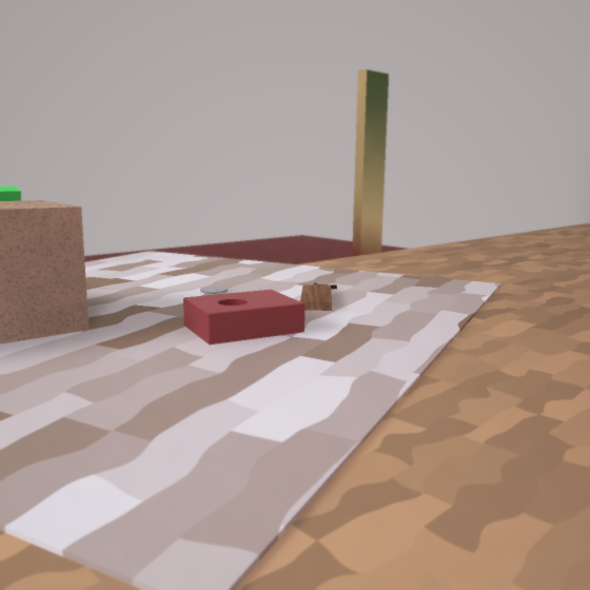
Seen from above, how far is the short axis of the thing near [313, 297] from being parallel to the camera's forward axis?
87°
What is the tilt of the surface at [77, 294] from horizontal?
90°
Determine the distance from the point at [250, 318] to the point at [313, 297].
10.0 cm
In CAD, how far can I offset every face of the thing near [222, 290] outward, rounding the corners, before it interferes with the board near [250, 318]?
8.4 cm
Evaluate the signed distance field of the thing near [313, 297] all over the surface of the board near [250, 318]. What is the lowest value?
2.6 cm
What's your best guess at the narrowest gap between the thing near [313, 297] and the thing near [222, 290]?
6.3 cm
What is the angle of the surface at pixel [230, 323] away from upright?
0°
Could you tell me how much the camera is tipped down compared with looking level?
12°
